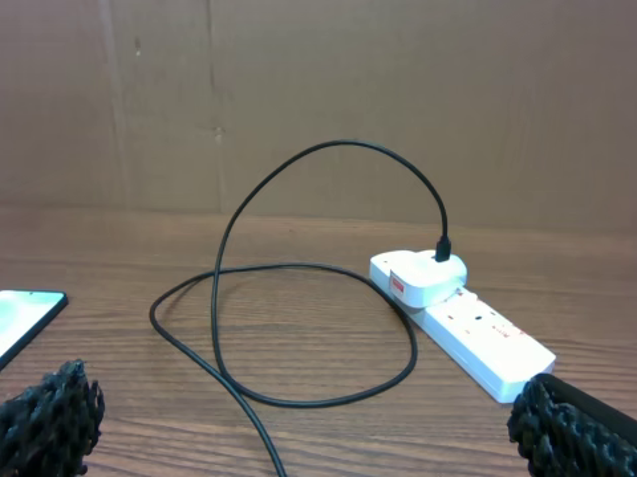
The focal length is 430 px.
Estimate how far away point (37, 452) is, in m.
0.074
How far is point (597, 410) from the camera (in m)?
0.074
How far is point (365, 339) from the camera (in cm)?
38.9
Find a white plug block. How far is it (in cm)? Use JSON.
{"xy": [421, 277], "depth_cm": 38.8}
